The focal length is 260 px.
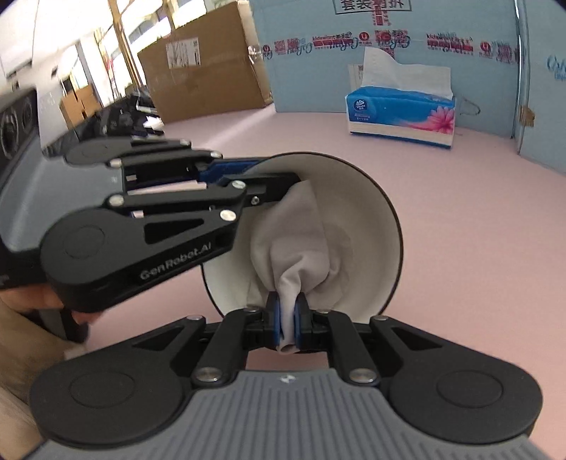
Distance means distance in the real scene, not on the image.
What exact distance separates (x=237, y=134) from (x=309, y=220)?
0.41 meters

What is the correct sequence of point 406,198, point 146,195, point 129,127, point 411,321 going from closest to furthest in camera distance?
point 146,195 → point 411,321 → point 406,198 → point 129,127

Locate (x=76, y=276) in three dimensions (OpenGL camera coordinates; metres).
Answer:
(-0.069, -0.014, -0.066)

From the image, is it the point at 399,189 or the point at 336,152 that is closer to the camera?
the point at 399,189

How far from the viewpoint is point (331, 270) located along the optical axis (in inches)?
5.72

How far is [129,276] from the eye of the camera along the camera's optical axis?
8.1 centimetres

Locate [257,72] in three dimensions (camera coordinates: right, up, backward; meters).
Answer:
(-0.067, 0.387, -0.541)

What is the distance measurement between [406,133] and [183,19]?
3.64 metres

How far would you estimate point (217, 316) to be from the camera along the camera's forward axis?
19.2 cm

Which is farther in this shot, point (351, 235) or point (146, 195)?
point (351, 235)

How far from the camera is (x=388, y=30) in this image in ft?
0.99

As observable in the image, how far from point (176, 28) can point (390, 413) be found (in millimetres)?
803

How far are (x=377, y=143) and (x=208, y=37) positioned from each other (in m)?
0.50

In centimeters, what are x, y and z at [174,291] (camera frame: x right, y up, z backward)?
(-10.1, -5.1, -22.1)

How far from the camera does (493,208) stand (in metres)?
0.20

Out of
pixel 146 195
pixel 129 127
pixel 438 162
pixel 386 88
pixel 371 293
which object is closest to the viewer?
pixel 146 195

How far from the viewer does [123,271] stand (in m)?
0.08

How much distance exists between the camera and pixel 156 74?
0.63 metres

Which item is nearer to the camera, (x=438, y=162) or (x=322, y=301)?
(x=322, y=301)

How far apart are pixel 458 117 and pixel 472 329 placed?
0.37 metres

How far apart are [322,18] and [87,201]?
46.5 cm

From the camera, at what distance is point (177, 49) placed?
54.3cm

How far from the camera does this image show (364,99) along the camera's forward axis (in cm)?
32.1
